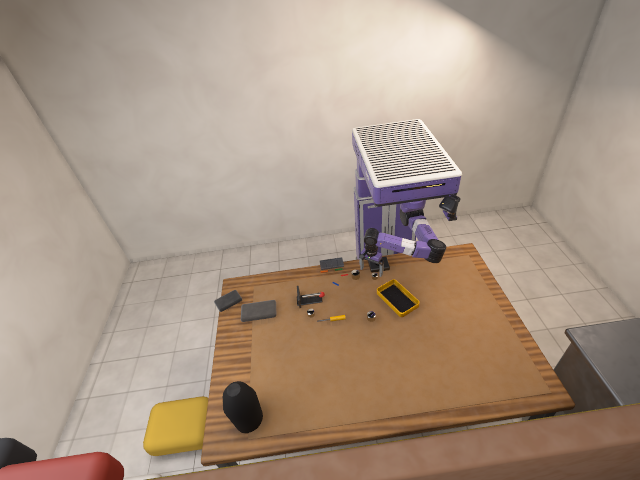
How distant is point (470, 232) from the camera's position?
375.4 cm

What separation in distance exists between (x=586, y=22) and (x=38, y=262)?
448.3 centimetres

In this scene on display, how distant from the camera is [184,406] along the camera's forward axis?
2.478 m

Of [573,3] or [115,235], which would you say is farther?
[115,235]

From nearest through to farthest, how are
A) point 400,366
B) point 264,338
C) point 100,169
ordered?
point 400,366
point 264,338
point 100,169

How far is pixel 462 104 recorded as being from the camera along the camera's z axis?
3136 mm

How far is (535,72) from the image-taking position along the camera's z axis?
3.022 metres

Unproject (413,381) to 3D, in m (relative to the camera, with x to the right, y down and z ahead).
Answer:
(0.473, 0.715, 1.837)

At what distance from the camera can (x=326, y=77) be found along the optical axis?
286.6 centimetres

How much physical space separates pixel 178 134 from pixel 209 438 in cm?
234.1

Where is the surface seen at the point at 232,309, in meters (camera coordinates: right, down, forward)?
(-0.554, 0.440, 2.299)

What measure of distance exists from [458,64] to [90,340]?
3.789 m

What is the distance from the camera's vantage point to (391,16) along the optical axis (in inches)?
103.79

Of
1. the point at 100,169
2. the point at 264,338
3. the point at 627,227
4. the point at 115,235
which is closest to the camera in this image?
the point at 264,338

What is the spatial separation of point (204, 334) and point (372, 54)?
2657mm

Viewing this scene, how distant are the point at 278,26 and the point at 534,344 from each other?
2.617 meters

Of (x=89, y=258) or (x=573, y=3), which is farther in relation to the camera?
(x=89, y=258)

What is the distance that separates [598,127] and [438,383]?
2.595 metres

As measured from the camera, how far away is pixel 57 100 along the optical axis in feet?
9.064

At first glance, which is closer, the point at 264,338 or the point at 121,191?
the point at 264,338

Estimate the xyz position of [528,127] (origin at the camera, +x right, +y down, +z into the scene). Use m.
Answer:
(1.923, -1.038, 3.352)

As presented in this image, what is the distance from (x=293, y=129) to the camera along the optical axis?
10.230 ft

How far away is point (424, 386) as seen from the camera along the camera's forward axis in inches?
71.37
